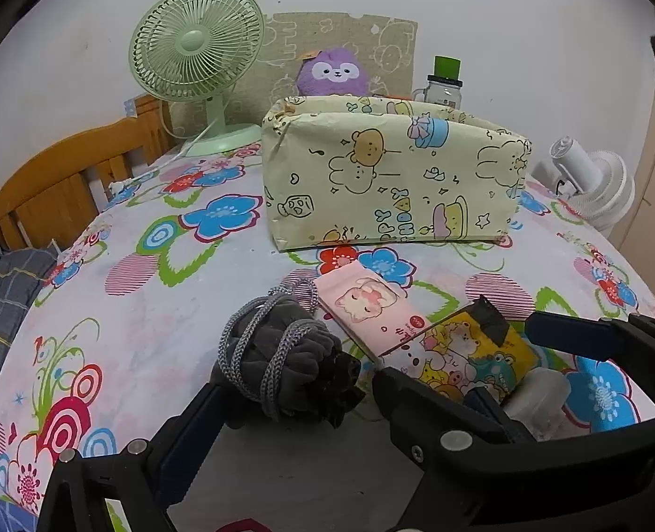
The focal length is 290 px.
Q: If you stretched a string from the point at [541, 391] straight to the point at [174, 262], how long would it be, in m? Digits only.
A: 0.258
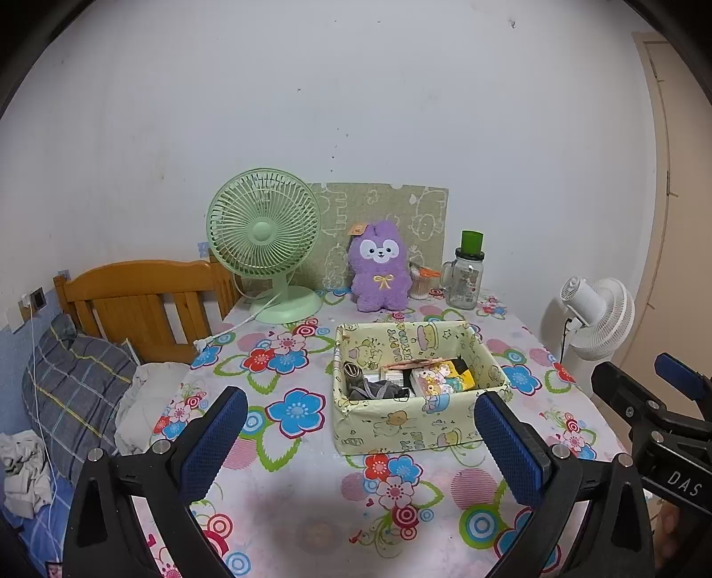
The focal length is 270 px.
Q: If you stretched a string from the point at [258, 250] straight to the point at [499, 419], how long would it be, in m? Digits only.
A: 0.462
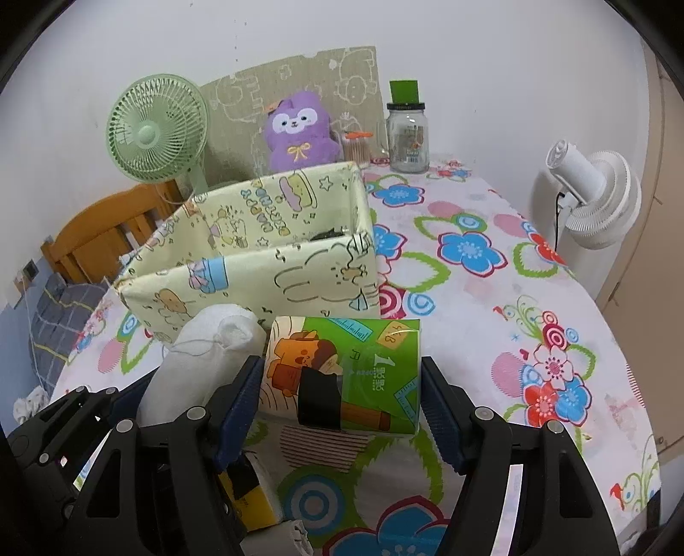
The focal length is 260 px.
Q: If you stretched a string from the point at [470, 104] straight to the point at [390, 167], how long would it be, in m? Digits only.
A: 0.284
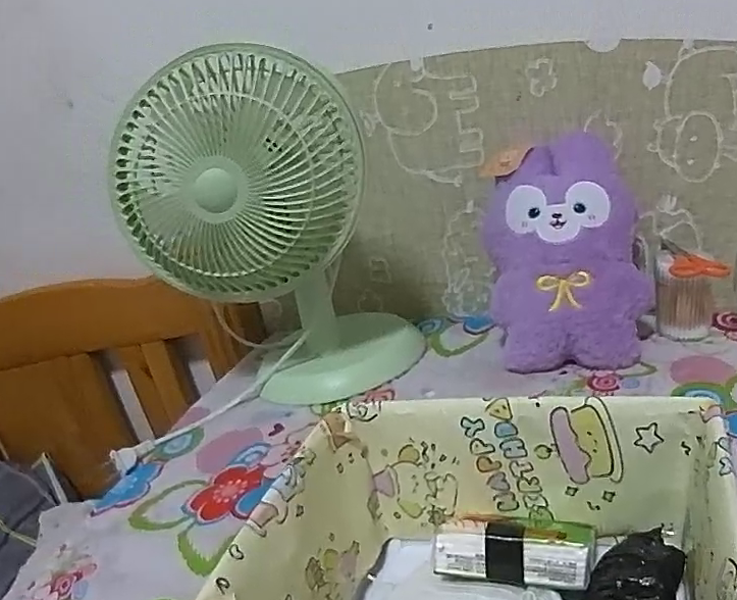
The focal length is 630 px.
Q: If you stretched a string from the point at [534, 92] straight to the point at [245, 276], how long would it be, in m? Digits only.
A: 0.319
